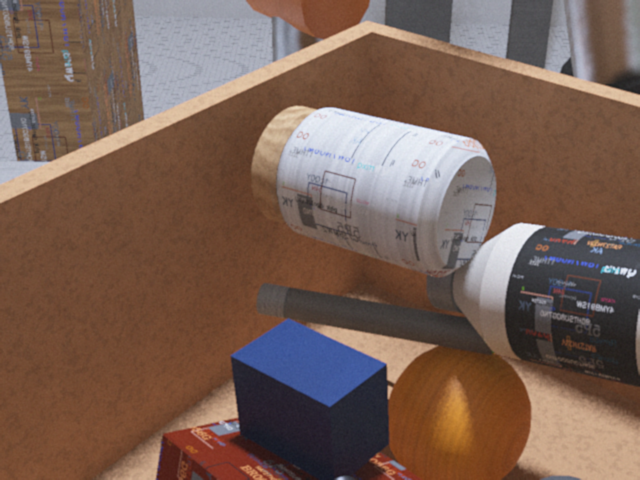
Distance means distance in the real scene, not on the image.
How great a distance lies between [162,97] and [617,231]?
266.5 cm

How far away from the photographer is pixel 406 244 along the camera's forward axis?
42.0 centimetres

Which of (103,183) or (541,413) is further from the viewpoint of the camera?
(541,413)

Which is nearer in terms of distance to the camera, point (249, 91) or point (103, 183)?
point (103, 183)

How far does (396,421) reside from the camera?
47.0 cm

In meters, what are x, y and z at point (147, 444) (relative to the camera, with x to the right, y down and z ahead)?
(-0.089, 0.105, 0.522)

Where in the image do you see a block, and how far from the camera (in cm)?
(312, 400), 36.5 cm

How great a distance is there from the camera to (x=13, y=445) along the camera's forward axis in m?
0.450

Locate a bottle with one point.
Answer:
[553, 299]

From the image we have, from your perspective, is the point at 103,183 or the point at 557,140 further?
the point at 557,140

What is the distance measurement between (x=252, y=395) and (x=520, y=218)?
221mm

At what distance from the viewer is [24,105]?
5.128 ft

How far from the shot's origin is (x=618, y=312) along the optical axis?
0.390m

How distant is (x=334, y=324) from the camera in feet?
1.584

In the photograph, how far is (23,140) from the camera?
1595mm

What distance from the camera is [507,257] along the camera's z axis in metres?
0.425

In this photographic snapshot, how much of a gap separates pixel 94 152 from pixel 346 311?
13.8cm

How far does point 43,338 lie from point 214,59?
2965 mm

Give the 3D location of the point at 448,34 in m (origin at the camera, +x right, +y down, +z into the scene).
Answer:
(0.241, -0.385, 1.897)
